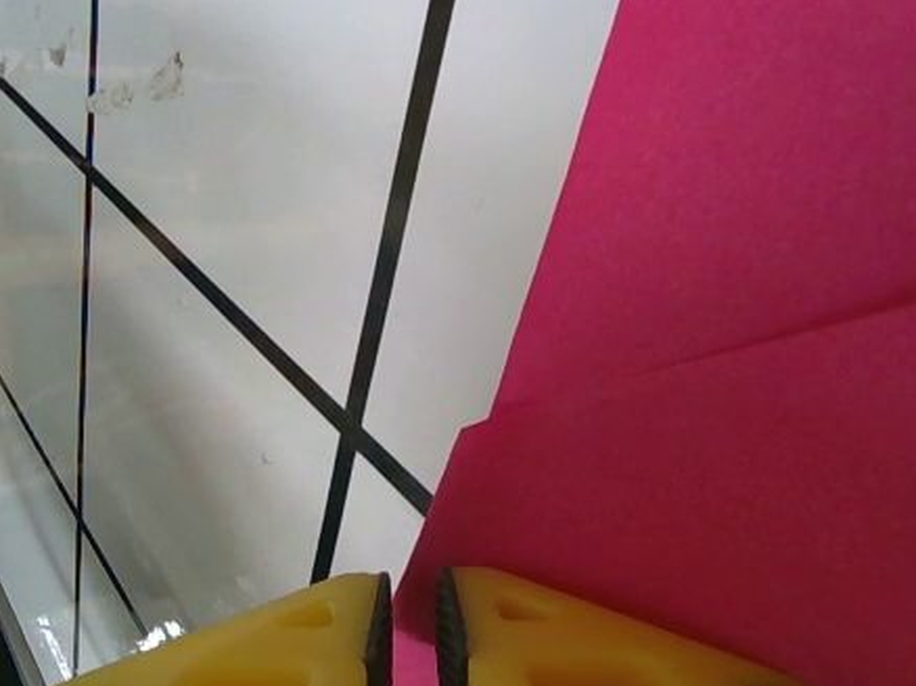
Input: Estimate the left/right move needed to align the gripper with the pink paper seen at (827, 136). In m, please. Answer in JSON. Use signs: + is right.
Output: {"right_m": 0.029}
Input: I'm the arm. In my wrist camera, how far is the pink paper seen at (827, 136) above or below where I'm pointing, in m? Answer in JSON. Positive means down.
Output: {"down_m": -0.057}
